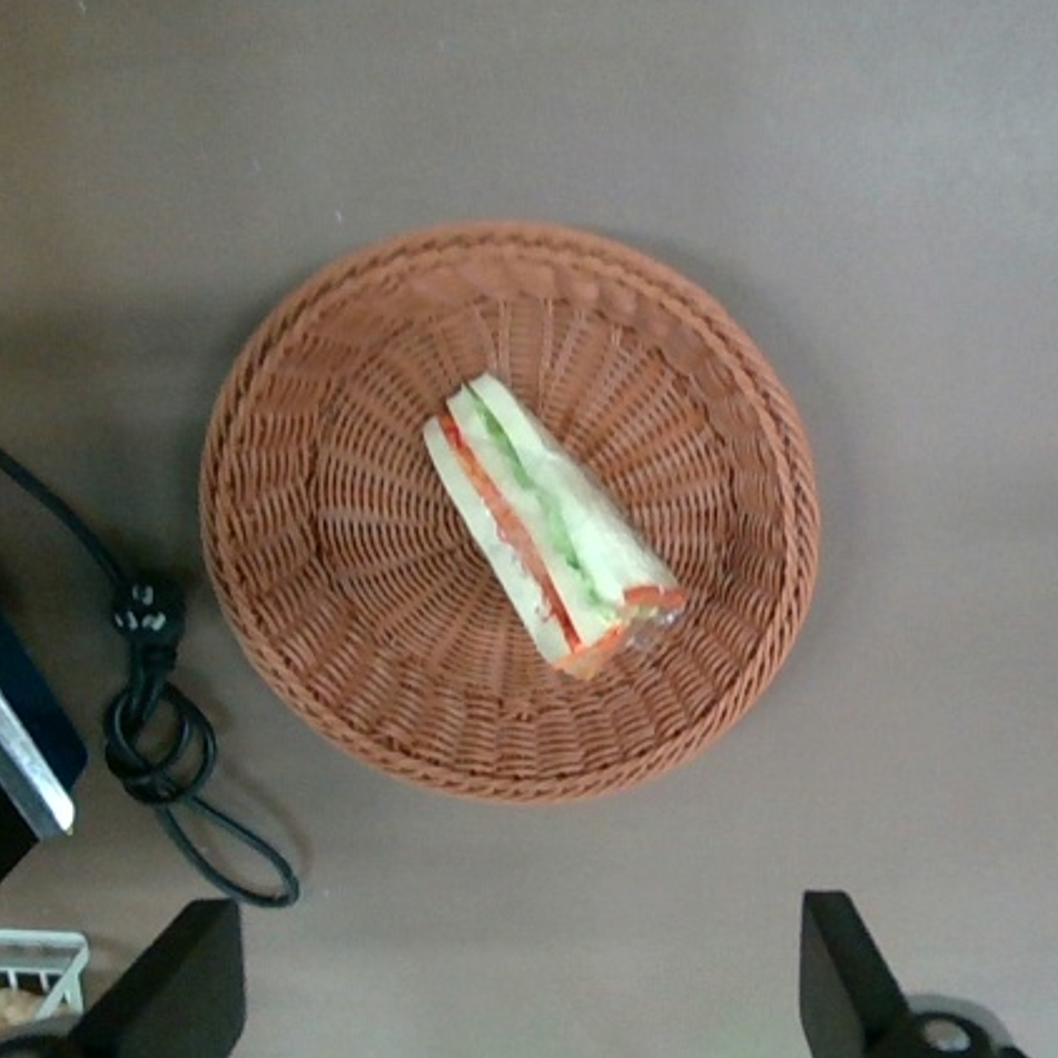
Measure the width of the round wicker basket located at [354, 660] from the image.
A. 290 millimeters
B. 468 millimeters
A. 290 millimeters
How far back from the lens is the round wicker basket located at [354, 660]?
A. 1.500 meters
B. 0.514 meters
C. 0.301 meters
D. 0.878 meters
B. 0.514 meters
